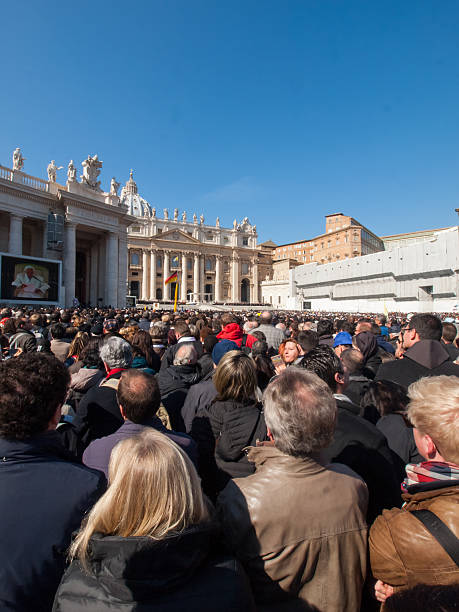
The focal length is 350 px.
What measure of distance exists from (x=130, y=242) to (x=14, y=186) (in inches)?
1830

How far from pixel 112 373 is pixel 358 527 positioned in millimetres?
2442

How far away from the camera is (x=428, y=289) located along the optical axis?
30.2 m

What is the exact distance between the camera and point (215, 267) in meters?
74.9

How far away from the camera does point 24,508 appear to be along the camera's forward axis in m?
1.40

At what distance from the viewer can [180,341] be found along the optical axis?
15.4ft

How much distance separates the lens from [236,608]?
114cm

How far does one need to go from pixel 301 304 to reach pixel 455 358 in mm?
45232

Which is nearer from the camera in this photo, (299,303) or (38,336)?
(38,336)

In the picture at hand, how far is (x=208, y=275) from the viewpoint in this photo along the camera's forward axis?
74750mm

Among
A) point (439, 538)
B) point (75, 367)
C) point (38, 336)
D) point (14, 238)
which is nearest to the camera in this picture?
point (439, 538)

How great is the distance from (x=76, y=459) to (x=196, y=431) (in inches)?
47.3

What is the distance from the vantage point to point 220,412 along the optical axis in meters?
2.54

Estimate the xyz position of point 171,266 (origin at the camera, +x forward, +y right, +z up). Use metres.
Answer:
(70.31, -11.55, 7.86)

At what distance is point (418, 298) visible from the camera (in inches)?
1212

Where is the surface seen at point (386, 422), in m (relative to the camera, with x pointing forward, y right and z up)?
(2.52, 1.12, -0.83)

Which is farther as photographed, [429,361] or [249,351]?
[249,351]

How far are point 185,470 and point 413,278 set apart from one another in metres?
35.0

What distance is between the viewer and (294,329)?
26.4 ft

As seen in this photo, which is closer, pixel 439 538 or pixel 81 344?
pixel 439 538

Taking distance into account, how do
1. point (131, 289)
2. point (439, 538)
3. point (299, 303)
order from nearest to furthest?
point (439, 538) → point (299, 303) → point (131, 289)

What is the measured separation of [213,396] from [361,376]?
1633mm

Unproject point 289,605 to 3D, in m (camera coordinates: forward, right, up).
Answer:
(1.42, 0.24, -1.20)
